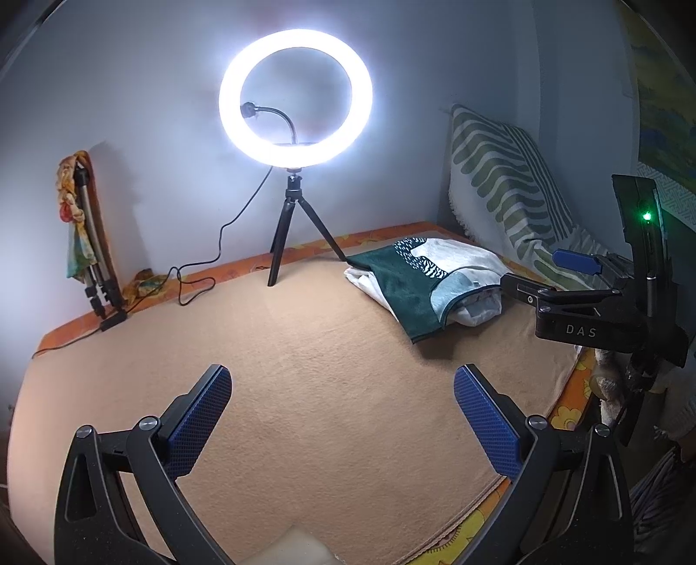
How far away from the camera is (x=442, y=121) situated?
63.9 cm

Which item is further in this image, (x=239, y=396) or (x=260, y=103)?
(x=260, y=103)

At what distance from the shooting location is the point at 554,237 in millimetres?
679

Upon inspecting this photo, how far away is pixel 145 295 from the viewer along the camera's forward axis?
17.08 inches

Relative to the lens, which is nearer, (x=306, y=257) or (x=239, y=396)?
(x=239, y=396)

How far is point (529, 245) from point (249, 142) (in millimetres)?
676

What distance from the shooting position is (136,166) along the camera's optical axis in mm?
347

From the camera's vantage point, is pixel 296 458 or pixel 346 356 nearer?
pixel 296 458

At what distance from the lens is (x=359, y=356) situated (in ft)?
1.03

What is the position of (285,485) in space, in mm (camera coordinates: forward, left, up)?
(179, 49, -165)

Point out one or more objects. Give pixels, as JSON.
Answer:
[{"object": "orange flowered sheet", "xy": [566, 417]}]

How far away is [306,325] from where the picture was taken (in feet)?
1.22

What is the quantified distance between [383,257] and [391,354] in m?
0.21

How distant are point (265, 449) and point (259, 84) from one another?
0.54 meters

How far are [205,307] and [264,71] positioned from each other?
43.7 centimetres

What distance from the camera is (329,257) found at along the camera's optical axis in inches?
22.16

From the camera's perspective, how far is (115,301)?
38.0 centimetres

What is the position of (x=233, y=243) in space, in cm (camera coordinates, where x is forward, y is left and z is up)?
(53.5, 23.6, 10.3)
